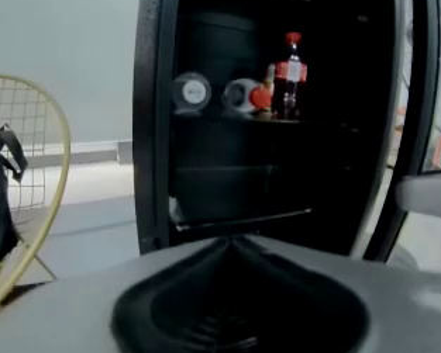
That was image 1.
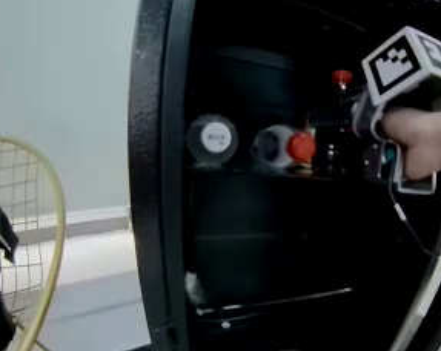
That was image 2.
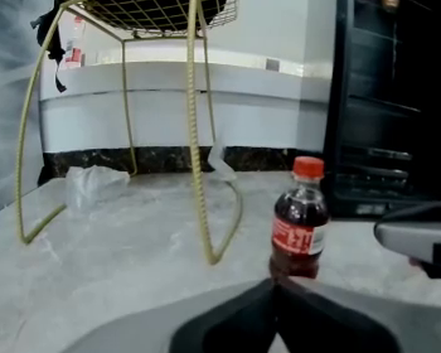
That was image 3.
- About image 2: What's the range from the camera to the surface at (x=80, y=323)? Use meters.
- approximately 0.510 metres
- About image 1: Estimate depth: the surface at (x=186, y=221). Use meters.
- approximately 0.302 metres
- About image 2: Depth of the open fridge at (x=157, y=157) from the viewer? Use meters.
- approximately 0.154 metres
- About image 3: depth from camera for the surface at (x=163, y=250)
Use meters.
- approximately 0.297 metres
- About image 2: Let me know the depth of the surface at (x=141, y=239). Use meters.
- approximately 0.160 metres
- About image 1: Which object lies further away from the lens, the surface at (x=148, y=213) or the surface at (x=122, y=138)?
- the surface at (x=122, y=138)
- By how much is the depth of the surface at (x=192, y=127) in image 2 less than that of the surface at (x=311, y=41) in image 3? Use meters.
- 0.181 metres
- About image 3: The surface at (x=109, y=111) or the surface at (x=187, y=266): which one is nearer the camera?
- the surface at (x=187, y=266)
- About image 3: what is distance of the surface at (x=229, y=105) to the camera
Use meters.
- approximately 0.673 metres
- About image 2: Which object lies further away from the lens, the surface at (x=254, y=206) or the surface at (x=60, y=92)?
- the surface at (x=60, y=92)
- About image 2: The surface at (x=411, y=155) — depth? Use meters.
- approximately 0.180 metres
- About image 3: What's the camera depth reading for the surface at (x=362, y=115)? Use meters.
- approximately 0.418 metres
